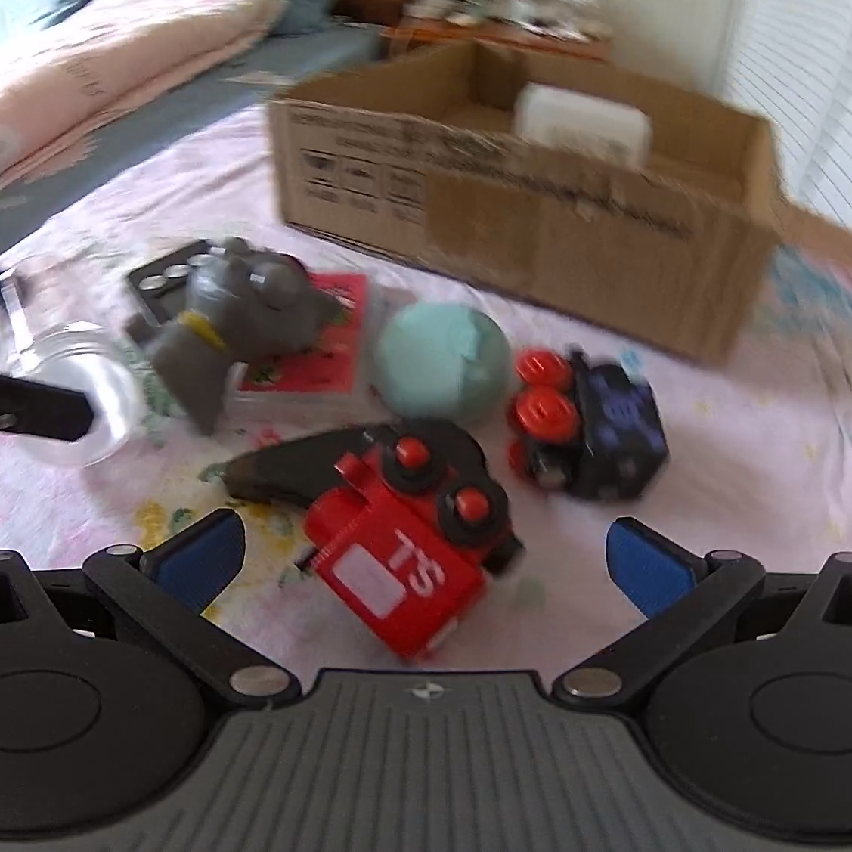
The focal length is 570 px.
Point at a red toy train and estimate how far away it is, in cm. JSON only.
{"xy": [410, 549], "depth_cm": 13.7}
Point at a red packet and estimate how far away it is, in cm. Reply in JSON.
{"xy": [326, 339], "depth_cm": 22.5}
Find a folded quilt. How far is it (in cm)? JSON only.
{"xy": [92, 58], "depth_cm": 64.3}
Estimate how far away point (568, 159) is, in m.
0.203
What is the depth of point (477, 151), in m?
0.221
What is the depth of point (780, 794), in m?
0.034
